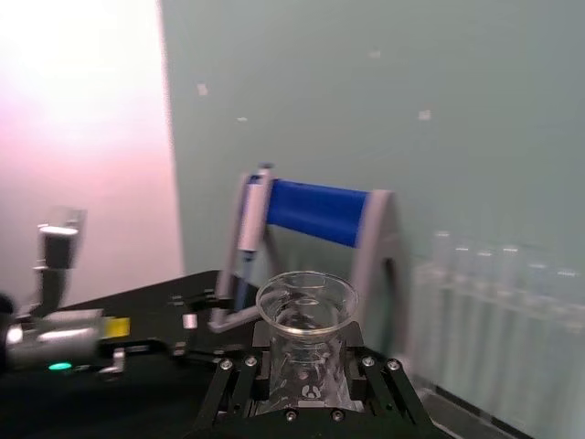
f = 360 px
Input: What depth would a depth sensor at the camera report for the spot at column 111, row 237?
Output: Around 99.2 centimeters.
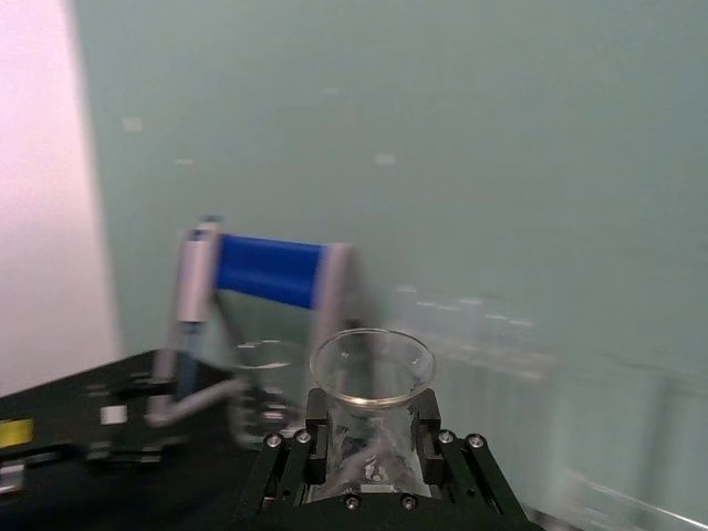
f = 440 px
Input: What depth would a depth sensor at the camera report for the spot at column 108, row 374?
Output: Around 75.0 centimeters.
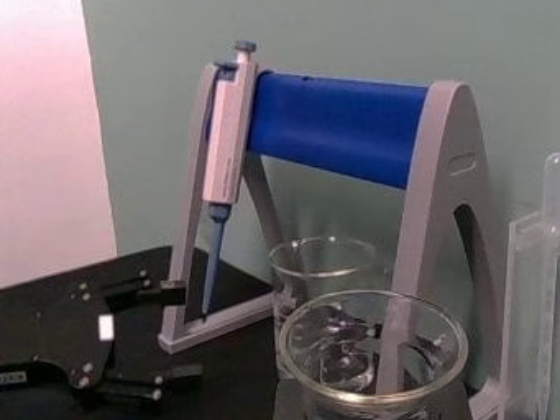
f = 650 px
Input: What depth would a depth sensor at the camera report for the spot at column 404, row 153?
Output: Around 41.8 centimeters.
